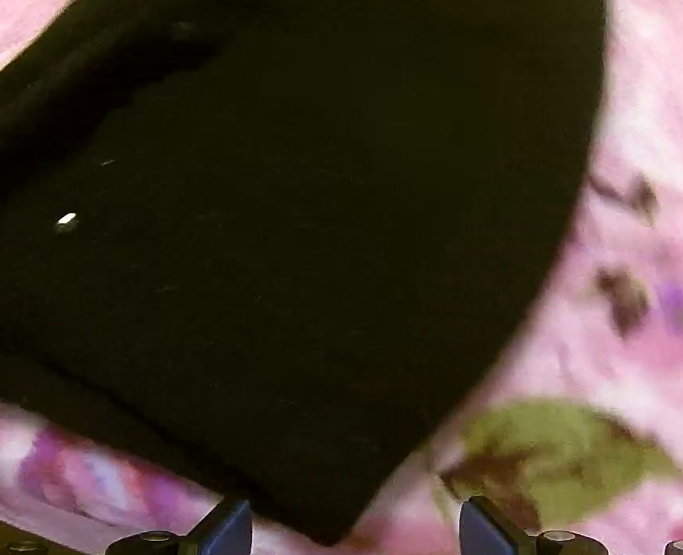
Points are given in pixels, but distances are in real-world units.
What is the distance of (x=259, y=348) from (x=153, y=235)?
79 mm

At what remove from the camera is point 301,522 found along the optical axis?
192 mm

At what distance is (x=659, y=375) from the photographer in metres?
0.193

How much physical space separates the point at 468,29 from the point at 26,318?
10.33 inches

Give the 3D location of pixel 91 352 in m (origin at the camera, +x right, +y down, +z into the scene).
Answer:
(-0.104, 0.029, 0.231)

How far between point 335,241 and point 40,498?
0.565ft

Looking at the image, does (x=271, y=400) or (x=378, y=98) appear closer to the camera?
(x=271, y=400)

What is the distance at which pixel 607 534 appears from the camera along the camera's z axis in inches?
6.81

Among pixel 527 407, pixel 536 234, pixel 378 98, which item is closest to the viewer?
pixel 527 407

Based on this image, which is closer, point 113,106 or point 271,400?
point 271,400

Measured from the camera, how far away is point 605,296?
0.701ft

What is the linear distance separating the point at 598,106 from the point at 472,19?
84 millimetres

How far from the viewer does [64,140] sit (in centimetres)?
27.7

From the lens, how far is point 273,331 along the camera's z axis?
0.217 meters

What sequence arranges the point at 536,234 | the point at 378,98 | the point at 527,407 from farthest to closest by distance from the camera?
the point at 378,98 → the point at 536,234 → the point at 527,407

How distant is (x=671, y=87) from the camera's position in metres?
0.273

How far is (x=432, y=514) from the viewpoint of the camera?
7.42 inches

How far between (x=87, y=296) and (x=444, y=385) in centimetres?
15.5

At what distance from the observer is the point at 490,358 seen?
0.683ft

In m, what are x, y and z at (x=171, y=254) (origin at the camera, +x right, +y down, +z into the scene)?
(-0.072, -0.011, 0.244)

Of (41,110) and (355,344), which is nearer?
(355,344)

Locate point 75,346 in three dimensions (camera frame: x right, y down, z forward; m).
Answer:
(-0.113, 0.026, 0.234)

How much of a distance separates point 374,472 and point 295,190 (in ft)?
0.403
